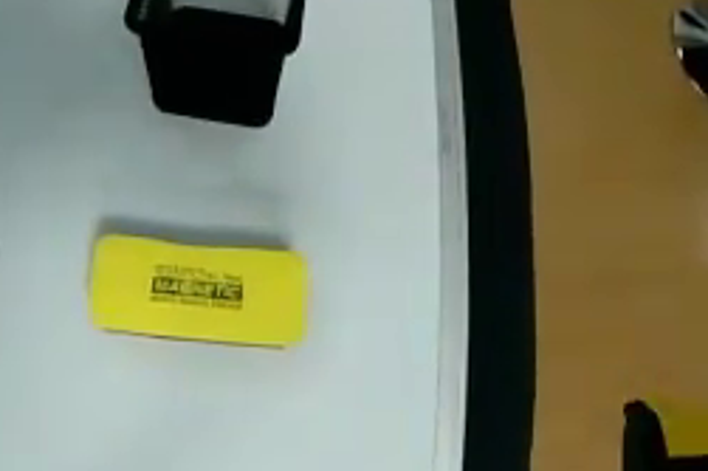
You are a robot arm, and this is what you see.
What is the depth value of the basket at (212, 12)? Close to 35.0 cm.
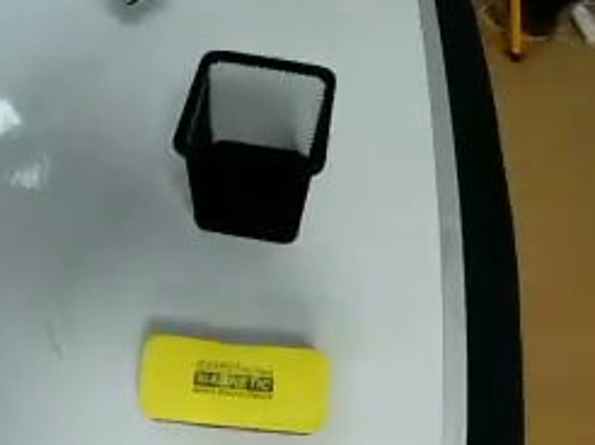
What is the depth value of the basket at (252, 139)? Close to 34.0 cm.
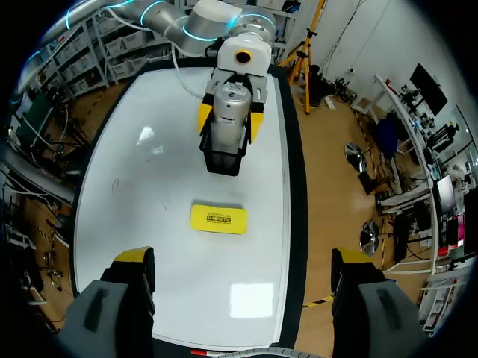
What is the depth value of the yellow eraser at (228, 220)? Close to 29.0 cm.
